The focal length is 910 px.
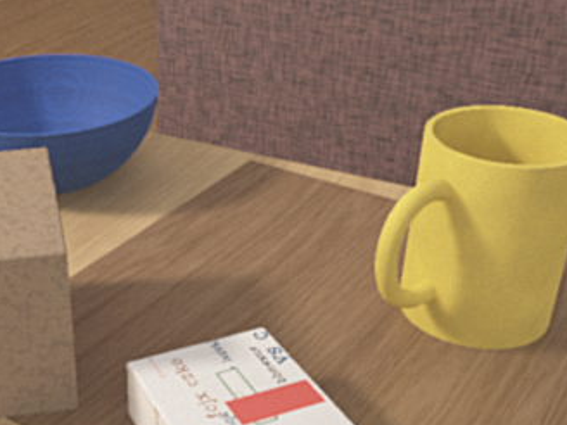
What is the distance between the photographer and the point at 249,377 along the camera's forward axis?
387mm

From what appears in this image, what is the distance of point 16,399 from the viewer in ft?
1.283

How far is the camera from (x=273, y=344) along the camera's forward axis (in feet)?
1.343

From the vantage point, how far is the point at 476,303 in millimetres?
459

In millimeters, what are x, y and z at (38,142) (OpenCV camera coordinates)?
(-145, -43, 529)

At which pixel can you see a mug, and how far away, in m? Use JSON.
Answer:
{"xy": [486, 225], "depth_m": 0.440}

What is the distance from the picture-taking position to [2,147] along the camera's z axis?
53.0cm

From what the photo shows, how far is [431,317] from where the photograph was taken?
0.474 m

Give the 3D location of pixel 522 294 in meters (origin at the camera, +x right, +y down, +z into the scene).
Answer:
(0.110, 0.039, 0.458)

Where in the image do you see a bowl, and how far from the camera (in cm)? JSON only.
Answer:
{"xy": [49, 107], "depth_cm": 66.2}

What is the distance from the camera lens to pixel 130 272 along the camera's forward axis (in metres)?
0.512

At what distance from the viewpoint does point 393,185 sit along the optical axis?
0.629m
